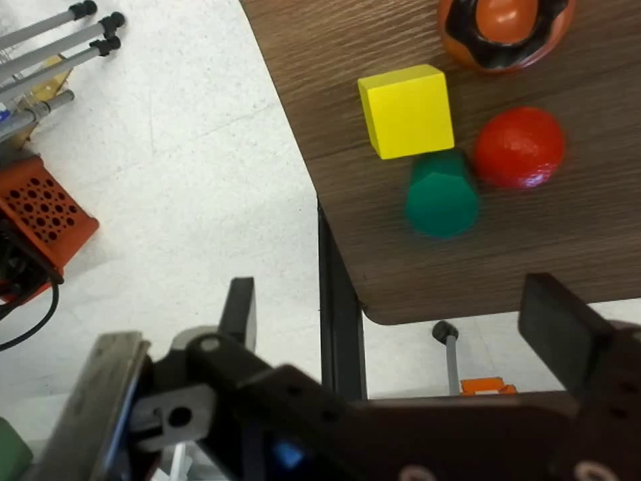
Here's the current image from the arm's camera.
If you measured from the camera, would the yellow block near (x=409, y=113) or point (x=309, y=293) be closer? the yellow block near (x=409, y=113)
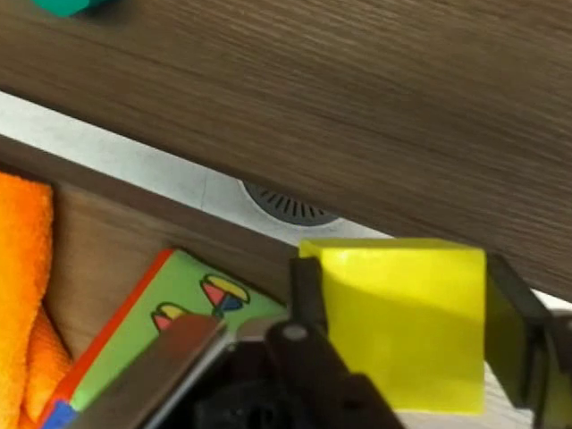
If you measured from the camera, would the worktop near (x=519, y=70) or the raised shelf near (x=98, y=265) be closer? the raised shelf
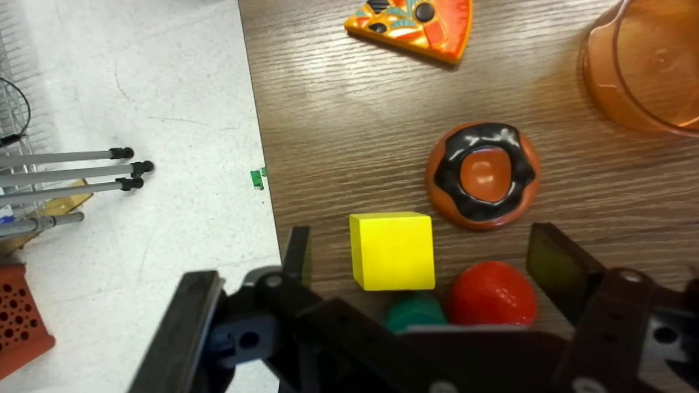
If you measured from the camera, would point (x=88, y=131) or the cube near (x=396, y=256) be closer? the cube near (x=396, y=256)
